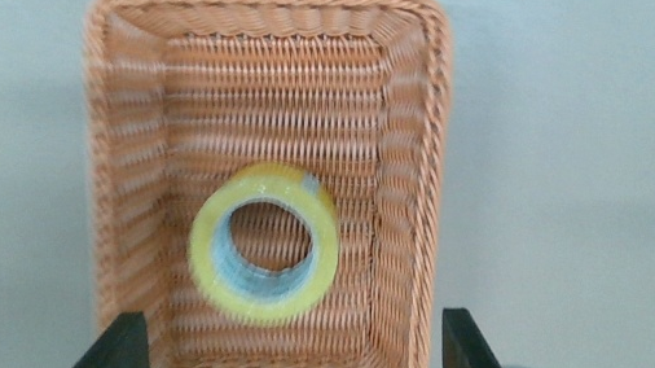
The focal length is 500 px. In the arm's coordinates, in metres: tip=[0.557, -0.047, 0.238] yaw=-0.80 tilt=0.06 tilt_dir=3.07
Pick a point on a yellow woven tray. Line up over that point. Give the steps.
Yellow woven tray: at (214, 78)
Where the gripper would land: (324, 164)
Error right in the picture ≈ -0.085 m
Error up in the picture ≈ 0.069 m
Picture right, in the arm's axes = (cos(yaw), sin(yaw)) = (cos(-0.80), sin(-0.80)) = (0.697, -0.717)
Picture up, in the arm's axes = (-sin(yaw), cos(yaw)) = (0.717, 0.697)
Move = error right × picture right + error up × picture up = -0.085 × (0.697, -0.717) + 0.069 × (0.717, 0.697) = (-0.010, 0.109) m
Target = tip + move = (0.557, -0.047) + (-0.010, 0.109) = (0.547, 0.062) m
Length of the move = √((-0.010)² + 0.109²) = 0.109 m
Lined up to begin with (within 0.02 m)? 0.109 ≥ 0.02, so no
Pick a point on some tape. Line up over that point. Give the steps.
Tape: at (254, 294)
Where the gripper would land: (324, 164)
Error right in the picture ≈ -0.053 m
Error up in the picture ≈ -0.095 m
Picture right, in the arm's axes = (cos(yaw), sin(yaw)) = (cos(-0.80), sin(-0.80)) = (0.697, -0.717)
Picture up, in the arm's axes = (-sin(yaw), cos(yaw)) = (0.717, 0.697)
Move = error right × picture right + error up × picture up = -0.053 × (0.697, -0.717) + (-0.095) × (0.717, 0.697) = (-0.105, -0.028) m
Target = tip + move = (0.557, -0.047) + (-0.105, -0.028) = (0.452, -0.075) m
Length of the move = √((-0.105)² + (-0.028)²) = 0.109 m
Lined up to begin with (within 0.02 m)? 0.109 ≥ 0.02, so no
